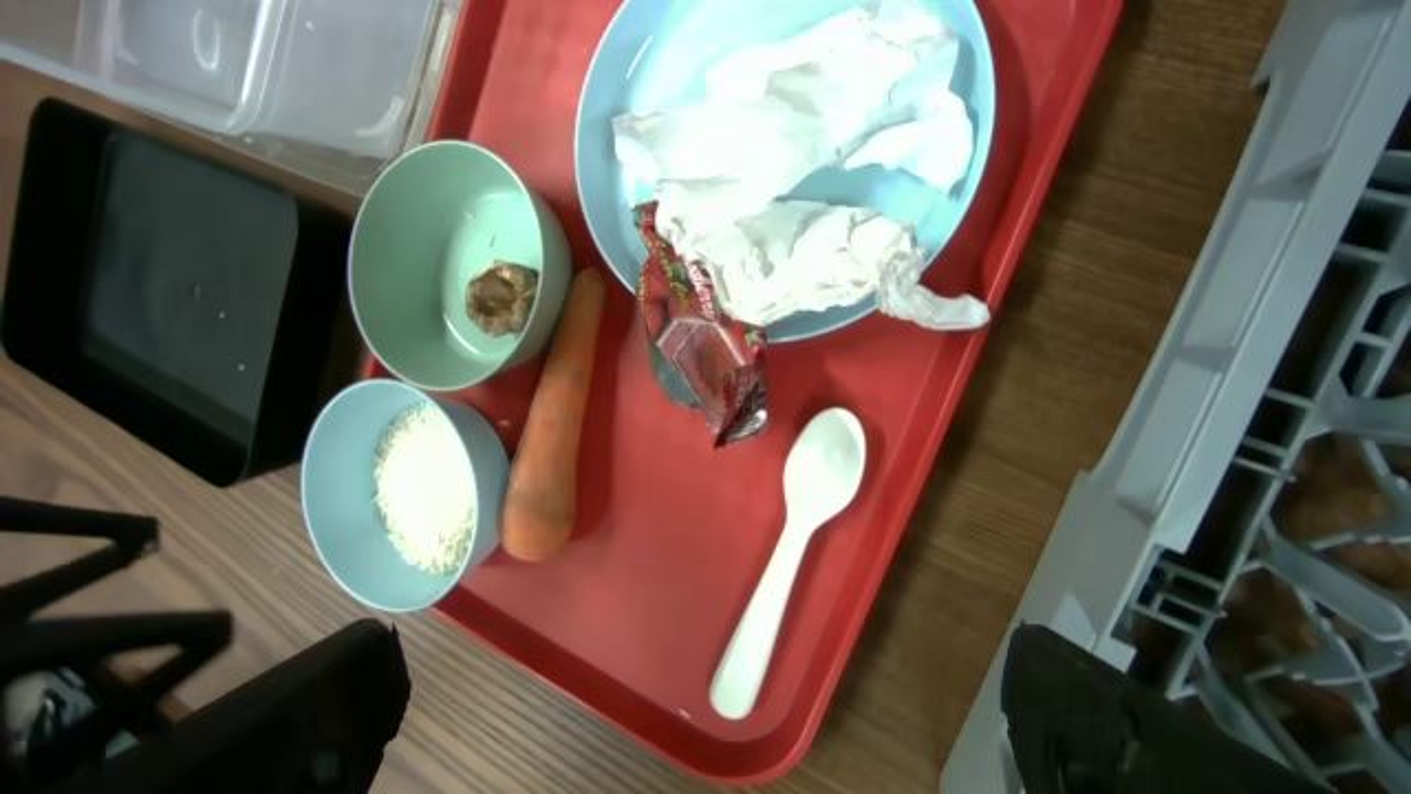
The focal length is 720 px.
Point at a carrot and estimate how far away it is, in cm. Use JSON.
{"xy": [541, 499], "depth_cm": 34.1}
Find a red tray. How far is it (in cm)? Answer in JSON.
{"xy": [614, 618], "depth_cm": 36.8}
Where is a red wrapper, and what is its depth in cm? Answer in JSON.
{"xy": [708, 349], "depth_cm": 30.6}
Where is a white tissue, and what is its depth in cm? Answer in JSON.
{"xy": [830, 98], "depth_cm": 27.7}
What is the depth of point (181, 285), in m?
0.482
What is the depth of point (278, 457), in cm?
43.1
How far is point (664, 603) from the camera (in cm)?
35.7
